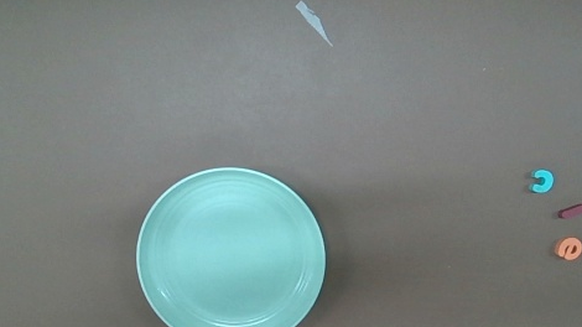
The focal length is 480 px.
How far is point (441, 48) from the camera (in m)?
0.491
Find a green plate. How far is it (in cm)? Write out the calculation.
Position in the image: (229, 243)
Edges: (148, 217), (315, 300)
Size in the image = √((315 - 148)² + (300 - 217)²) = 186 px
Physical size ≈ 19.7 cm
Distance = focal length · physical size / size in the image = 480 · 19.7 / 186 = 50.8 cm
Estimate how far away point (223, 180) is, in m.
0.500
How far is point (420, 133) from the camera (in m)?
0.507
